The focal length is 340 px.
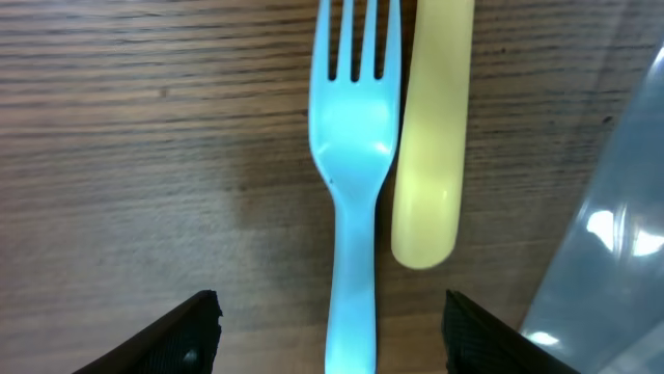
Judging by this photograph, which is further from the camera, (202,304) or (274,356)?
(274,356)

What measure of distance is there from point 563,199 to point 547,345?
3.18 inches

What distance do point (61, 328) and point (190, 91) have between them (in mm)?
112

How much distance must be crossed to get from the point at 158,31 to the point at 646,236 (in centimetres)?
17.8

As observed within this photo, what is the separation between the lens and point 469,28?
0.276 ft

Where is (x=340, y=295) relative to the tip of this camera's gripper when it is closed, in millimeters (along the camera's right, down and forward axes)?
(4, 6, 30)

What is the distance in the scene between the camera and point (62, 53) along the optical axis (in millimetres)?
85

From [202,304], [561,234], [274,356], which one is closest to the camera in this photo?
[202,304]

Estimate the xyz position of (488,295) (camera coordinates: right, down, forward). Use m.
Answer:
(0.064, 0.044, 0.137)

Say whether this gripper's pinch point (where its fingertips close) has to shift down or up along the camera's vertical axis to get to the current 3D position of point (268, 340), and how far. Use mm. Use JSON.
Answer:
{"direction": "down", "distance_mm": 30}

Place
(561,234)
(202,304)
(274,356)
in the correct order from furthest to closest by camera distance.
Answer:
(274,356), (561,234), (202,304)

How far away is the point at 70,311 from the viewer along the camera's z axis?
0.412ft

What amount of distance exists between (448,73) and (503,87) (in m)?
0.021

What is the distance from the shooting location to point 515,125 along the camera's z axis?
10.2 cm

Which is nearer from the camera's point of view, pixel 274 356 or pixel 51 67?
pixel 51 67

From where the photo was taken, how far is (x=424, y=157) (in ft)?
0.325

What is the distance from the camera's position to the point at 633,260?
13.2cm

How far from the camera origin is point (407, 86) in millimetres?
94

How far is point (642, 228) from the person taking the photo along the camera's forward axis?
124mm

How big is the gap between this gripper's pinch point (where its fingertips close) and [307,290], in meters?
0.035

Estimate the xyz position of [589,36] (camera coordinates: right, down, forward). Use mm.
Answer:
(71, -41, 92)

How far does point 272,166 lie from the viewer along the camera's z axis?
10.3 centimetres

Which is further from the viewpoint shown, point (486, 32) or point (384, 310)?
point (384, 310)

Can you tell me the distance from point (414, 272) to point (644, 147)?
0.283 feet

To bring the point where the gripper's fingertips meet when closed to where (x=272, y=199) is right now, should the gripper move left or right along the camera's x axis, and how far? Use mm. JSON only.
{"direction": "left", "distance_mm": 18}

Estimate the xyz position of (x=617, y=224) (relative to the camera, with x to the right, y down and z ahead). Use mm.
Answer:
(106, 14, 124)
